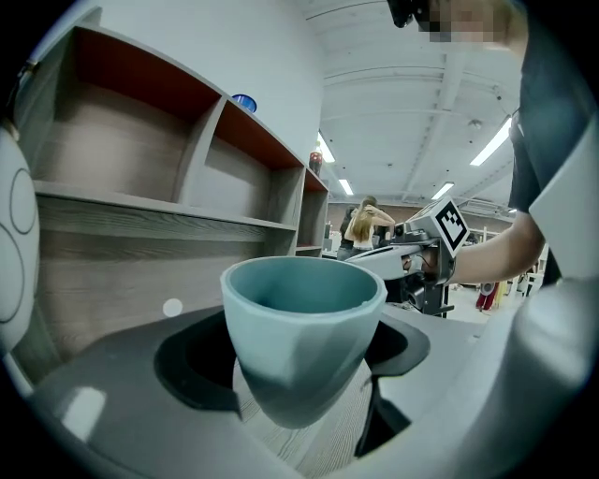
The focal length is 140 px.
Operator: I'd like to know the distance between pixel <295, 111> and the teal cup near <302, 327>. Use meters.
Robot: Close to 0.83 m.
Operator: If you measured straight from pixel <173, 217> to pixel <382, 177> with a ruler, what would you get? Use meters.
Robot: Estimated: 4.42 m.
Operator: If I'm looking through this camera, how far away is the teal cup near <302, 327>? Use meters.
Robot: About 0.05 m from the camera.
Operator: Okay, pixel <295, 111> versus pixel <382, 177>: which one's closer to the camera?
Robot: pixel <295, 111>
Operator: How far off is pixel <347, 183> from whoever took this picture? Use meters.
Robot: Depth: 3.74 m.
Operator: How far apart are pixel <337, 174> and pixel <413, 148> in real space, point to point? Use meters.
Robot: Just about 2.02 m.
